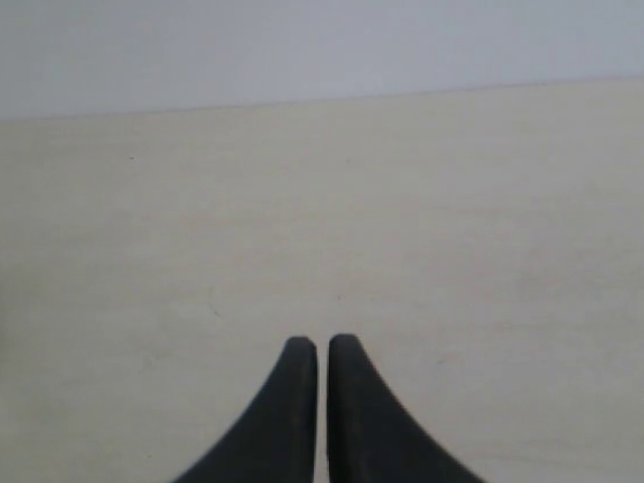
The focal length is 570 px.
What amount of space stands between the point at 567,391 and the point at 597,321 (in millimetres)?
62

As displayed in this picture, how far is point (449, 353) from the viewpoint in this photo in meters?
0.346

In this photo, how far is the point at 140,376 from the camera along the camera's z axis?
1.157 ft

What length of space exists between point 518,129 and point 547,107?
0.062 meters

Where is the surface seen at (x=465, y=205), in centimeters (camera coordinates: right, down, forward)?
(11.9, -3.0, 47.0)

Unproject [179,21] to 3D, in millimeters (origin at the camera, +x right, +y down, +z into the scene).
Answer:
(-155, -241, 618)

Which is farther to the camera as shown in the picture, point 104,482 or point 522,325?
point 522,325

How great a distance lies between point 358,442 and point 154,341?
320 mm

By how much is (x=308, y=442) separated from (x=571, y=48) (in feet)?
2.125

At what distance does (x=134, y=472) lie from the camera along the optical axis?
30.1cm

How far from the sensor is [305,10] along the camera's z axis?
60.3 cm

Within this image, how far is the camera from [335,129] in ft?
1.989

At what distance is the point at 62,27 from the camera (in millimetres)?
630

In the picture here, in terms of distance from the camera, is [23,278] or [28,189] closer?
[23,278]

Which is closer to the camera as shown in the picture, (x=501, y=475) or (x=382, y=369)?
(x=501, y=475)

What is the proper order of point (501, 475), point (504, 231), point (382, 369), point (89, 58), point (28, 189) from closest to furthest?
point (501, 475) < point (382, 369) < point (504, 231) < point (28, 189) < point (89, 58)

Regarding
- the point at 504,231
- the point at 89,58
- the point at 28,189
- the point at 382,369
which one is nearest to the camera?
the point at 382,369

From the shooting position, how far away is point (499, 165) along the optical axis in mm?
518

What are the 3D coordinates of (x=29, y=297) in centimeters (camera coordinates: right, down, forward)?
(-21.3, 4.1, 42.1)

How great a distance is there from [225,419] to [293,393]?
0.249 meters

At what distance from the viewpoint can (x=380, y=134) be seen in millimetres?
590

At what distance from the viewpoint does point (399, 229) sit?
450mm

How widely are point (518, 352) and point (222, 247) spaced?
0.766 feet
